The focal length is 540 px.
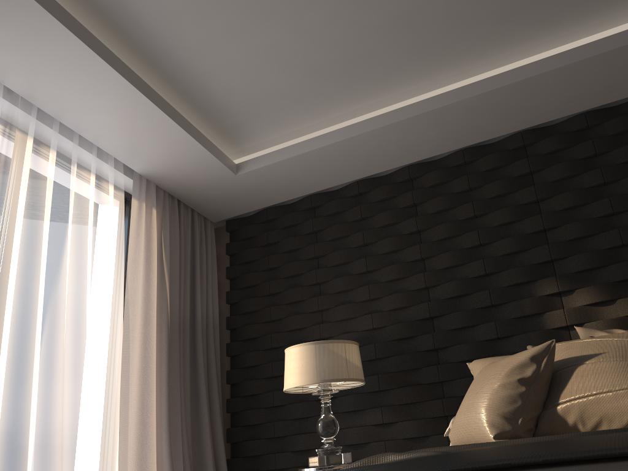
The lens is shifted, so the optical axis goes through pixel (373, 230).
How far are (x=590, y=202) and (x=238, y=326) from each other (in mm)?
2607

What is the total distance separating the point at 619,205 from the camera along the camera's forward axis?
10.4 ft

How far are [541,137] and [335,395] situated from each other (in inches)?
84.9

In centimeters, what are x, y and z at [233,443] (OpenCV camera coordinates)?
(-98, 149, 379)

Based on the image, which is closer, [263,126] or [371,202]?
[263,126]

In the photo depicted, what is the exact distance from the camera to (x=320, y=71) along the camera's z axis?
3.08m

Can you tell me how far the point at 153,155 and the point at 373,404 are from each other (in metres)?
2.10

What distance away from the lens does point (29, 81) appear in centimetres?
264

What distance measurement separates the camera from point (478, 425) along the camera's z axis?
2.05m

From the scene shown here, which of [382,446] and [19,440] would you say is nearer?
[19,440]

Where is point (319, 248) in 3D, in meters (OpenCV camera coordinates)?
(-0.39, 0.13, 3.93)

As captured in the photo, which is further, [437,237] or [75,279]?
[437,237]

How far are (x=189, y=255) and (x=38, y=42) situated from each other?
6.10 feet

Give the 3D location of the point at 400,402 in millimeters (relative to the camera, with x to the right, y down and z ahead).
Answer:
(169, 1067, 3348)

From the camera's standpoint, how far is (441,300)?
136 inches

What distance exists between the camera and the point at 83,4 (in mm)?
2471

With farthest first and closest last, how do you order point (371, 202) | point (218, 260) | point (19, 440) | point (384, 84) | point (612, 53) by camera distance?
point (218, 260)
point (371, 202)
point (384, 84)
point (612, 53)
point (19, 440)

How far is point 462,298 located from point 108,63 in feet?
7.74

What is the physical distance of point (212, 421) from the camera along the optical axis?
3746 mm

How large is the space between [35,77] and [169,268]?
144cm

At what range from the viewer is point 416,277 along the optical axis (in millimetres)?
3555

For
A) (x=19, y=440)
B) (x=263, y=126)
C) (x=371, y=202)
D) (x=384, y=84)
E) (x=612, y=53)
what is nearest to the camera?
(x=19, y=440)

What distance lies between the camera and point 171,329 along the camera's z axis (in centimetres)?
356
